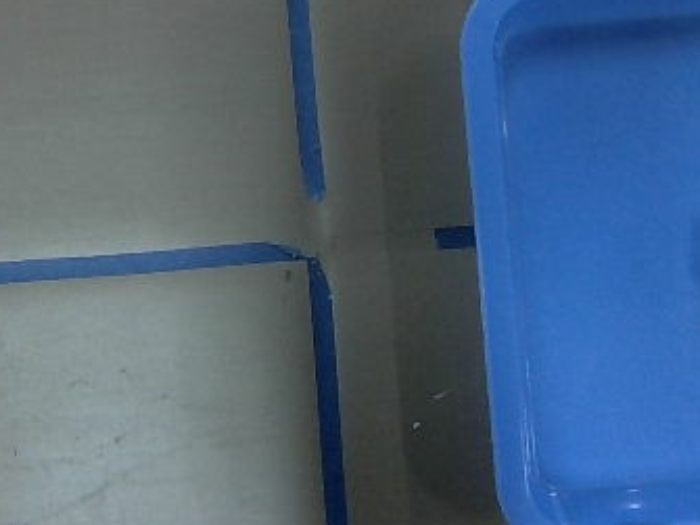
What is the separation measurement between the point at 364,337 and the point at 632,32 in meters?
0.190

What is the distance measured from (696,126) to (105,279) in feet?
0.942

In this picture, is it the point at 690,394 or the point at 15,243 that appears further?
the point at 690,394

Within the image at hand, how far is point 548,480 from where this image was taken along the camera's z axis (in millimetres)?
479

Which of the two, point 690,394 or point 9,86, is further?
point 690,394

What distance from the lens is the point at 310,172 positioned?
458 millimetres

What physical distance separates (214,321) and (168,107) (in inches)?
4.08

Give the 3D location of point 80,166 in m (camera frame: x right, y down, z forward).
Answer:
(-0.128, -0.045, 0.448)

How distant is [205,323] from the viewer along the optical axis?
1.509ft

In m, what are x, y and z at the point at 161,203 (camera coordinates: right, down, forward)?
(-0.089, -0.028, 0.453)

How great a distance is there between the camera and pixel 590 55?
46.2 centimetres

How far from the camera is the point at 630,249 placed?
1.550ft

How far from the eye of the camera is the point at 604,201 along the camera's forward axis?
1.540 ft

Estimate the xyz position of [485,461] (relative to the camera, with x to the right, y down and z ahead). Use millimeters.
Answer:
(63, 94, 477)

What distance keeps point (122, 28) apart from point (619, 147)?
24.1cm

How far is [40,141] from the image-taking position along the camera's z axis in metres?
0.445

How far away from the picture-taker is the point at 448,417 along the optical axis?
0.474 meters

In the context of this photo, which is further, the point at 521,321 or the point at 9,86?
the point at 521,321

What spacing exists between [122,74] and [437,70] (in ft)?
0.489

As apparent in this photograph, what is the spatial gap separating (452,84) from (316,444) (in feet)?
0.598

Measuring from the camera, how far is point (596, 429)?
0.479 m
